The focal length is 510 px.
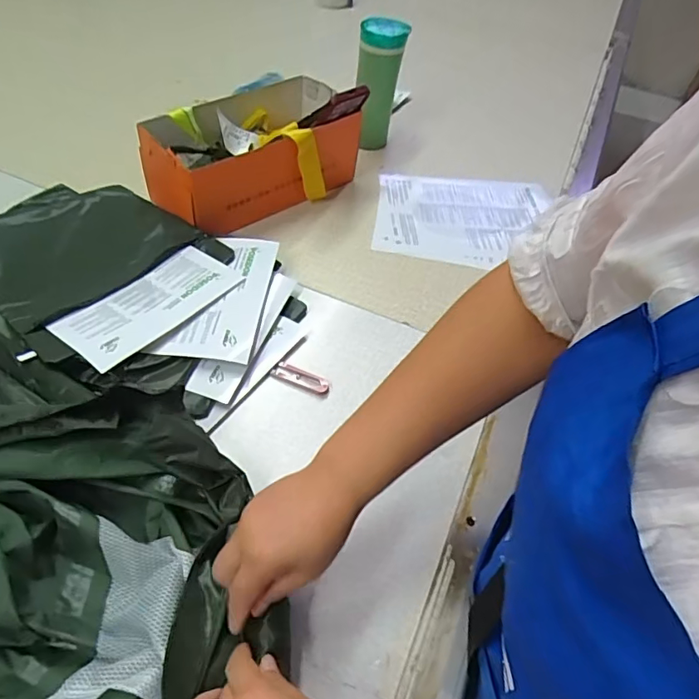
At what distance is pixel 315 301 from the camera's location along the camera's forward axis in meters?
0.675

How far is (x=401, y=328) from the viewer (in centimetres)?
66.7

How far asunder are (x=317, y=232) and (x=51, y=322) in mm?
402

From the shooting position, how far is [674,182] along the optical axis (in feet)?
0.759

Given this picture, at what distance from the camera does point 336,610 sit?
427 mm

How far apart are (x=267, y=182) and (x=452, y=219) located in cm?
31.2

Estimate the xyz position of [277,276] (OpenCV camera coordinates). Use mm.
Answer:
(-98, -96, 669)

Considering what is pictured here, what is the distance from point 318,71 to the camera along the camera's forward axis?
218.2 cm

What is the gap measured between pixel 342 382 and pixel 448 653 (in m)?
0.289

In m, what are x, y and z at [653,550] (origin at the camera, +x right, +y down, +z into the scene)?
(0.106, 0.071, 0.187)

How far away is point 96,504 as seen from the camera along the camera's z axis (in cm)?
45.1

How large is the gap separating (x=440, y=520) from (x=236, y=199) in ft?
1.658

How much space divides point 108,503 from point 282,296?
1.076 feet

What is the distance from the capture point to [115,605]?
0.397 meters

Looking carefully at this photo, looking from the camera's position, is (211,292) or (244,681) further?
(211,292)

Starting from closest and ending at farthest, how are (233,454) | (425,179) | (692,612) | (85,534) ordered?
(692,612)
(85,534)
(233,454)
(425,179)

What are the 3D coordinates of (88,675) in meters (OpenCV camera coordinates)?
(-0.198, 0.247, 0.353)

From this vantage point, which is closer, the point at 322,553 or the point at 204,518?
the point at 322,553

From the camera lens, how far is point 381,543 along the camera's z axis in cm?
47.3

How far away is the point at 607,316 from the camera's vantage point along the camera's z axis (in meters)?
0.264

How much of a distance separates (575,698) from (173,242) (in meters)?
0.634

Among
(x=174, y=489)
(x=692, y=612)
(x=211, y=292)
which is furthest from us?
(x=211, y=292)

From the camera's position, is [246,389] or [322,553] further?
[246,389]
